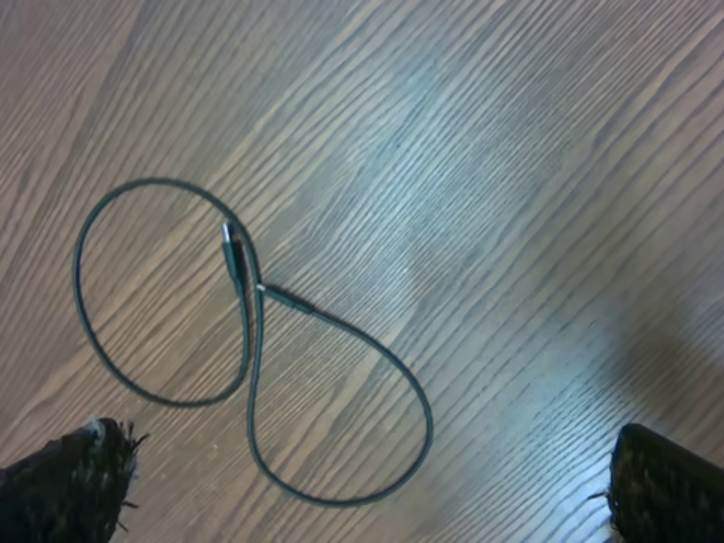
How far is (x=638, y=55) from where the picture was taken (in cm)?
27.8

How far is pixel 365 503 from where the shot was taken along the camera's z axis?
13.65 inches

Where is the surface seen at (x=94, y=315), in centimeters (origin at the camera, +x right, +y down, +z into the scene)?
(-20.5, 3.4, 38.1)

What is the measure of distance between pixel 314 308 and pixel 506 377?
136 millimetres

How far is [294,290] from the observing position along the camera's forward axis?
1.120ft

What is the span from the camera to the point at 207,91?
34.0cm

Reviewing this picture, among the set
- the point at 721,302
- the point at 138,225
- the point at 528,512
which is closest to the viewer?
the point at 721,302

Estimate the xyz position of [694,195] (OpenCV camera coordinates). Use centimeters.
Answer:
(19.6, -4.5, 27.9)

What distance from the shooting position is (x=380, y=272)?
1.071ft

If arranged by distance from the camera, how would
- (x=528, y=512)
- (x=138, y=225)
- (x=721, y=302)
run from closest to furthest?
(x=721, y=302) → (x=528, y=512) → (x=138, y=225)

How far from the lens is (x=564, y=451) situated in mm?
313

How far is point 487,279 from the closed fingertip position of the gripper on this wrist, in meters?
0.23

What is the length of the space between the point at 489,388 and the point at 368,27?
246mm

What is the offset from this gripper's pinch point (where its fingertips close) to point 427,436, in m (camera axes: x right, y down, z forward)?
(0.042, 0.078, 0.236)

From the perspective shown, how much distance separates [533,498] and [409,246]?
187 mm

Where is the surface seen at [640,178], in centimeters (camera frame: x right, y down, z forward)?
(16.7, -5.5, 28.5)

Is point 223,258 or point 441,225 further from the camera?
point 223,258

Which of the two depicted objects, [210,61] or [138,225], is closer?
[210,61]

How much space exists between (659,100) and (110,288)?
1.291 ft

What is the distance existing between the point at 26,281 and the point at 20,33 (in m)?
0.19

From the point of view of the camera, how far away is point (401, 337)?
0.33 metres

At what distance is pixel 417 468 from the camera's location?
0.34 metres

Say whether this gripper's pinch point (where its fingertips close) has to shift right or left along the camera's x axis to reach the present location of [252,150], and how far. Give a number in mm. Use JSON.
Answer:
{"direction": "left", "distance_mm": 77}

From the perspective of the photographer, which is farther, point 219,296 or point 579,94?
point 219,296

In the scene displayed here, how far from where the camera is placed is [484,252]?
0.31 m

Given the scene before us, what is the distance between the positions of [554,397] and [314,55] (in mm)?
272

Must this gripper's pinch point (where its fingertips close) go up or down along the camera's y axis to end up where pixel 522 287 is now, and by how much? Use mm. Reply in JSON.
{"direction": "up", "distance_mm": 24}
